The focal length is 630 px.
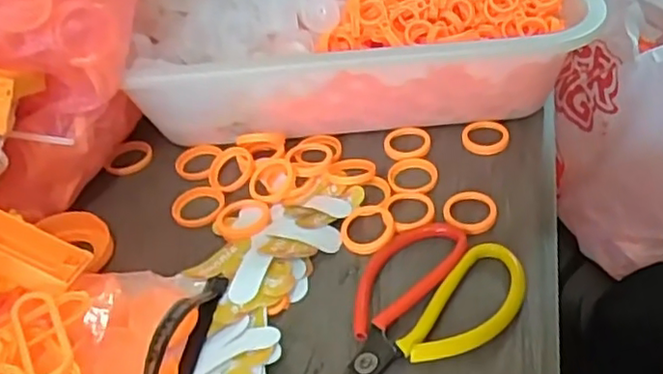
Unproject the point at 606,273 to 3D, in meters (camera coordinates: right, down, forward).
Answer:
(0.303, 0.096, 0.669)

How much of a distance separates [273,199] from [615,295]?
1.276 ft

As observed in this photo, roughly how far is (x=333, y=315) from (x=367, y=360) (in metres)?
0.05

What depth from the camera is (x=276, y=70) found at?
41.5 centimetres

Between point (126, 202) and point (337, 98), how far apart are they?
16.6cm

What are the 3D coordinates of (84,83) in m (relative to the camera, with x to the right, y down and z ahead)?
(-0.151, -0.065, 0.417)

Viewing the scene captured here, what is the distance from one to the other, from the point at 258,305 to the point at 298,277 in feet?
0.10

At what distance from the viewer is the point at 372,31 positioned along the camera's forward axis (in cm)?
47.5

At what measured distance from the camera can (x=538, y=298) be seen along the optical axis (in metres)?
0.35

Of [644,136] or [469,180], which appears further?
[644,136]

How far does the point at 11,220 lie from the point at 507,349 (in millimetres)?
277

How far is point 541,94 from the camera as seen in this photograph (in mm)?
450

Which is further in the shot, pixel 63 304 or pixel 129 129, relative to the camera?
pixel 129 129

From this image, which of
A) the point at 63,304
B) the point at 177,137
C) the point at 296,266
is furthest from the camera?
the point at 177,137

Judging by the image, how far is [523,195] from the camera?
415mm

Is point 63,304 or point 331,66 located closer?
point 63,304

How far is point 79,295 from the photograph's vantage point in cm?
35.1

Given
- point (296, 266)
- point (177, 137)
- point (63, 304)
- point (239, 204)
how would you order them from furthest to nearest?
point (177, 137), point (239, 204), point (296, 266), point (63, 304)

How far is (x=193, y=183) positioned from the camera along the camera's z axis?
47.6 cm

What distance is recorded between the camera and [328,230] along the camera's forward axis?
0.42m

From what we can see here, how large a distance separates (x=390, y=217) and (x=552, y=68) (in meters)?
0.16

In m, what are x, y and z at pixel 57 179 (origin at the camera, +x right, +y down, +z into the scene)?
(-0.174, -0.006, 0.441)

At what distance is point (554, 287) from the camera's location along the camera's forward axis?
14.01 inches
